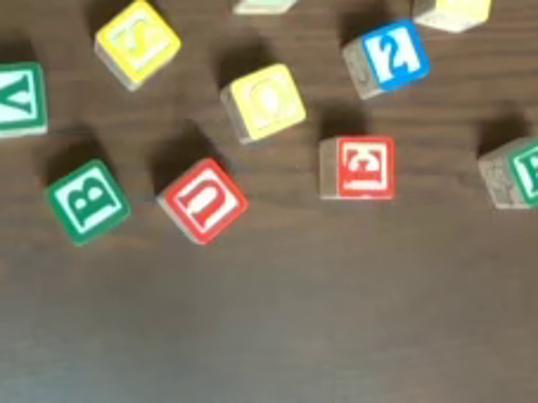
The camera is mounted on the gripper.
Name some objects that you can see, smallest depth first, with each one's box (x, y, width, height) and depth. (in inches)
- green letter cube: [47, 159, 83, 88]; 13.8 in
- red letter cube: [159, 159, 90, 85]; 14.2 in
- yellow letter cube: [220, 64, 86, 81]; 14.7 in
- red letter cube: [320, 135, 76, 64]; 14.9 in

